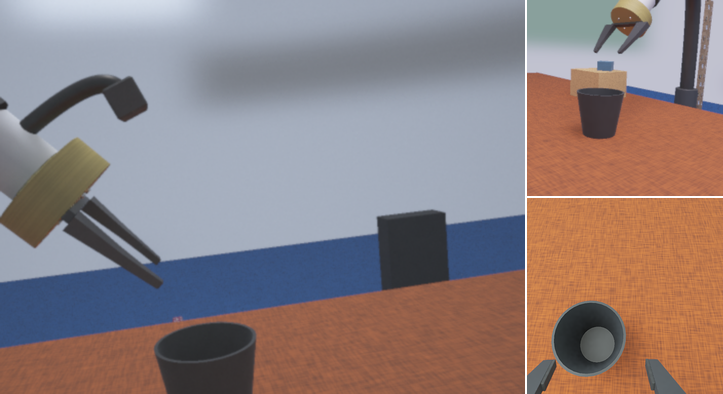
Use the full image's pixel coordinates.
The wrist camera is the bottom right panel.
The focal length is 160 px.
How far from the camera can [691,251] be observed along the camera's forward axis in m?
0.348

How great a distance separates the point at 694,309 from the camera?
296 mm

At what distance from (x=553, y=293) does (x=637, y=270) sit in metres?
0.172

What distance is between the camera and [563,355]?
19.3 cm

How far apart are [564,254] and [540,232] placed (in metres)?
0.092

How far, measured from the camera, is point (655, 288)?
0.311 m

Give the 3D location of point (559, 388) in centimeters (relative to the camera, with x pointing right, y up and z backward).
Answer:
(-10.0, -14.1, -23.7)

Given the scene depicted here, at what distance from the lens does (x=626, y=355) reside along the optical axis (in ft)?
0.852

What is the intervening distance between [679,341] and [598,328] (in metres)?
0.136

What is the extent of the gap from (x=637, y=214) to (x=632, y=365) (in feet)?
1.109

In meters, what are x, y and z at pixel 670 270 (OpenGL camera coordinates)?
(0.091, 0.052, -0.328)

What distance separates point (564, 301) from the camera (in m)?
0.295

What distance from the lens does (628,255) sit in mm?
340

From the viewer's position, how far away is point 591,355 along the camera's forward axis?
10.01 inches

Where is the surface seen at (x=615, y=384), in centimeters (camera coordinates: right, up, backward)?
(-1.4, -13.5, -24.2)

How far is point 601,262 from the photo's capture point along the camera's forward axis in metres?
0.333
